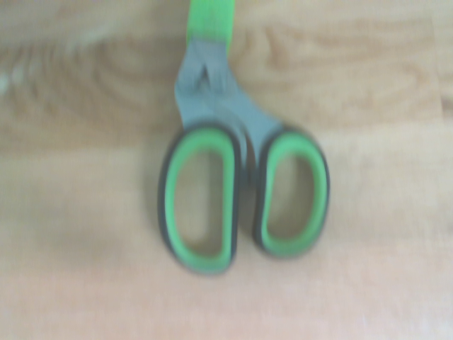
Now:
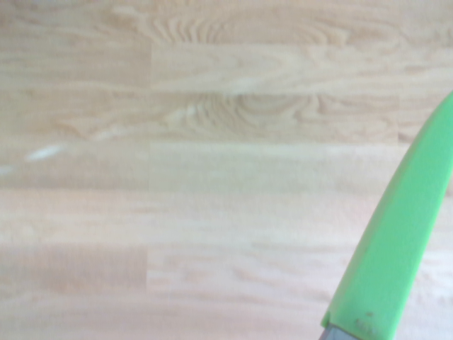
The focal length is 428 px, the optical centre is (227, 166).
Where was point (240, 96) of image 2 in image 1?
[100, 44]
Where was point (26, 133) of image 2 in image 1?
out of view
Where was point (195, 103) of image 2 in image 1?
[7, 65]
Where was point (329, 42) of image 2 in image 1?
out of view
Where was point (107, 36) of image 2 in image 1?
out of view
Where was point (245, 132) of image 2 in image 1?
[118, 119]
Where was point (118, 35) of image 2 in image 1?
out of view
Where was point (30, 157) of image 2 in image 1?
out of view
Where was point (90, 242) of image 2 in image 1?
out of view
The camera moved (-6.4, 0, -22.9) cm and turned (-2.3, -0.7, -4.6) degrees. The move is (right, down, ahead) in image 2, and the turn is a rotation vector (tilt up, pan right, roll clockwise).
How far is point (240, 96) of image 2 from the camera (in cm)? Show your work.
In image 1: (100, 44)
Lens distortion: small
With the camera's turn undone = (100, 44) rotated by (2.3, 0.7, 4.6) degrees = (115, 16)
Parallax in x = 115 - 240 = -125 px
Pixels from centre = 115 - 227 = -112 px
Depth = (focal length * move right - pixels from centre * move ahead) / parallax = (428 * (-6.4) - (-112) * (-22.9)) / (-125) = (-2739.2 - 2564.8) / (-125) = -5304 / (-125) = 42.4 cm
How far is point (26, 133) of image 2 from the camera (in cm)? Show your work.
In image 1: out of view, so can't triangulate
Depth by eye: about 42.7 cm
